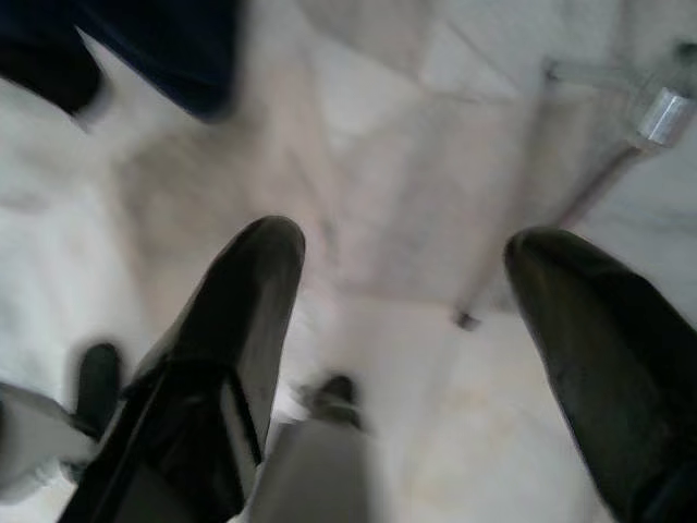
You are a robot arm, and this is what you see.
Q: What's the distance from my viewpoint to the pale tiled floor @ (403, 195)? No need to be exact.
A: 0.62 metres.
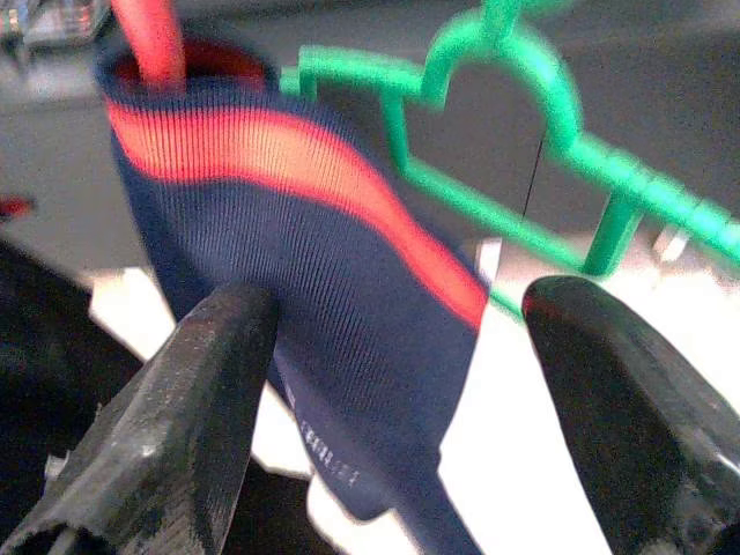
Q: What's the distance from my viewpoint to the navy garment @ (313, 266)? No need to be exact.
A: 0.10 metres.
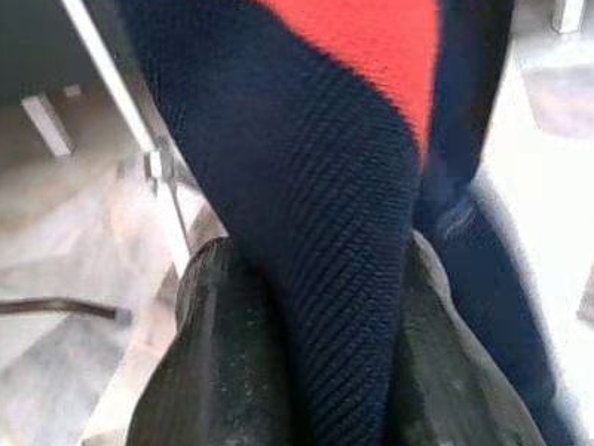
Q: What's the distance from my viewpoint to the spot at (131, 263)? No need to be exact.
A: 1.03 metres.
